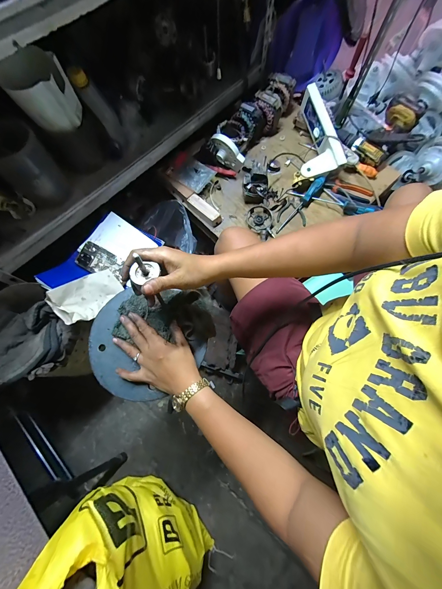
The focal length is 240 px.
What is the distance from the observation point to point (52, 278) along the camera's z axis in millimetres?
666

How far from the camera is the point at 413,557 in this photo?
0.144 m

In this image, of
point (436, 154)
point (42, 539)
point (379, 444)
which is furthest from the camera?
point (436, 154)

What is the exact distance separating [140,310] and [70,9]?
0.565m

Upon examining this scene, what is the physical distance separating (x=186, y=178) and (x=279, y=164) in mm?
349

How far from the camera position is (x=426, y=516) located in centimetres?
14.8

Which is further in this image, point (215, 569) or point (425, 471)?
point (215, 569)

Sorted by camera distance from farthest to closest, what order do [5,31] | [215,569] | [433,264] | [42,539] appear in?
[215,569], [42,539], [5,31], [433,264]

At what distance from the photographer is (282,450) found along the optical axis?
0.353 m

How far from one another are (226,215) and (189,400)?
0.636m

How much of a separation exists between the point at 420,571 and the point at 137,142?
1.051m

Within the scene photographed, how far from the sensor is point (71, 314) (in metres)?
0.592

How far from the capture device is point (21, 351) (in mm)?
616

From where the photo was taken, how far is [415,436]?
169 mm

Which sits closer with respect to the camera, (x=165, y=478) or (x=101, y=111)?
(x=101, y=111)

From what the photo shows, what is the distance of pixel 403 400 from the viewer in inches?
7.37

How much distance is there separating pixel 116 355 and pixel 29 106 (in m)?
0.600

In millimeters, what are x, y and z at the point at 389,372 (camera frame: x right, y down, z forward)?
(144, 67, 207)

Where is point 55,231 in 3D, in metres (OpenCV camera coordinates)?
(-0.499, -0.190, 0.732)

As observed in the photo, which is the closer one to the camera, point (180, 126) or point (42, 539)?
point (42, 539)

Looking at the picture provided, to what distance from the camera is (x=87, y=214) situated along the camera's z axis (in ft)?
2.529

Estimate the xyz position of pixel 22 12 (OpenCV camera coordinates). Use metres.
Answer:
(-0.334, -0.475, 0.408)

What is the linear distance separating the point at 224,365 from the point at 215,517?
0.505m
